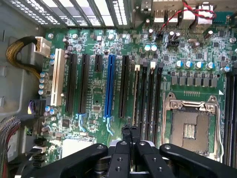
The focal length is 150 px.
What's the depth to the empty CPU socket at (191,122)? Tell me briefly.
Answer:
Somewhere near 20.0 cm.
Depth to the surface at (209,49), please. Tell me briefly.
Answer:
Around 20.2 cm.
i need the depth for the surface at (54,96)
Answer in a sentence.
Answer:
That's 21.7 cm.
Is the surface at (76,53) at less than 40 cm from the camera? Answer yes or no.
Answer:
Yes.
